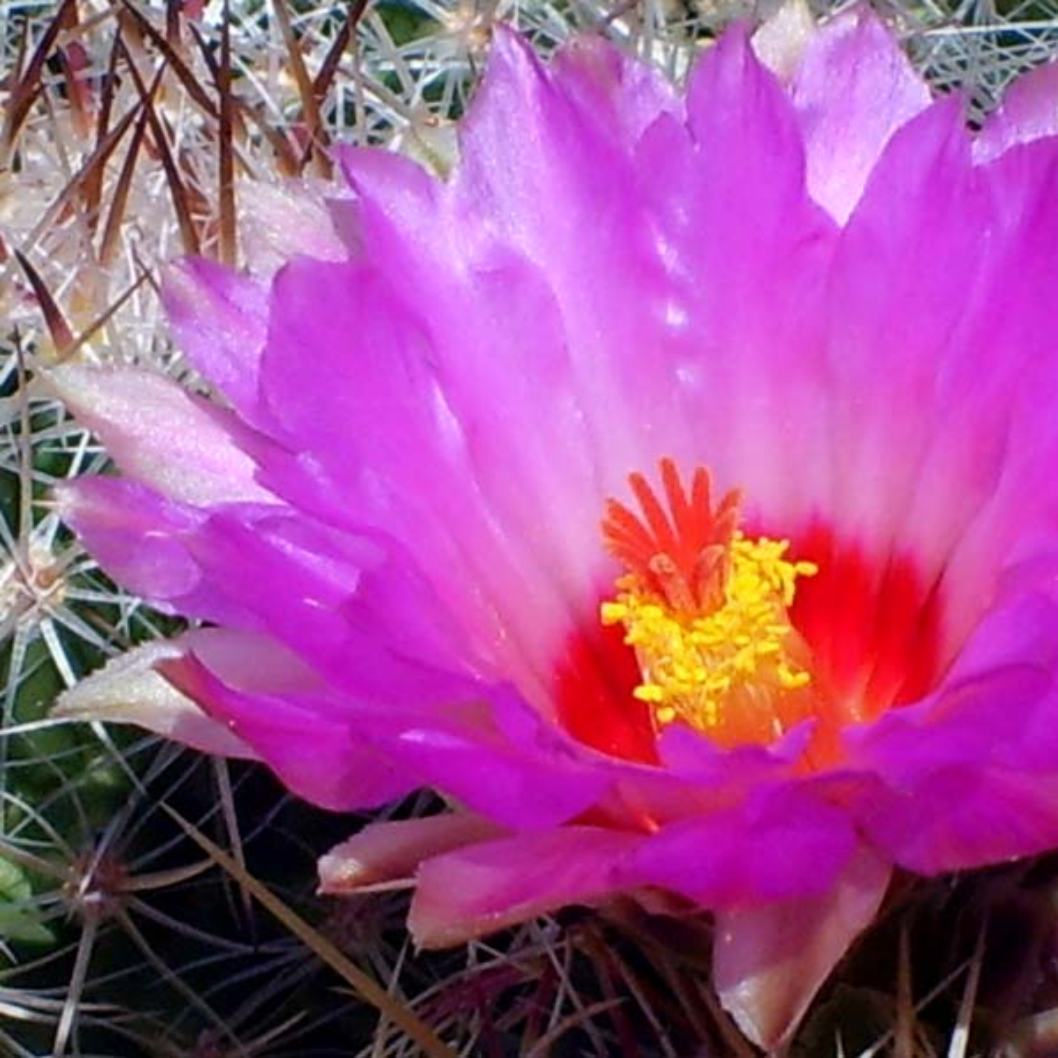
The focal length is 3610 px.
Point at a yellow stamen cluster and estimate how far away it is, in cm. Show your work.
Pixel: (715, 637)
Opposite edges: (634, 690), (814, 572)
Size in the image = sqrt((814 - 634)**2 + (690 - 572)**2) = 215 px
Physical size ~ 1.2 cm
Depth = focal length * physical size / size in the image = 3610 * 1.2 / 215 = 20.1 cm
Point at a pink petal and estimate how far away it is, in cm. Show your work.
Pixel: (740, 282)
Opposite edges: (722, 41), (765, 515)
Size in the image = sqrt((765 - 722)**2 + (515 - 41)**2) = 476 px
Physical size ~ 2.5 cm
Depth = focal length * physical size / size in the image = 3610 * 2.5 / 476 = 19.0 cm
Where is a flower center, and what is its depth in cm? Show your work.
Pixel: (706, 611)
Opposite edges: (643, 476), (763, 742)
Size in the image = sqrt((763 - 643)**2 + (742 - 476)**2) = 292 px
Physical size ~ 1.6 cm
Depth = focal length * physical size / size in the image = 3610 * 1.6 / 292 = 19.8 cm
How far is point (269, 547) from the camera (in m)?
0.172
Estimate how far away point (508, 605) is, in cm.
19.4
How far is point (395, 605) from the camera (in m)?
0.172
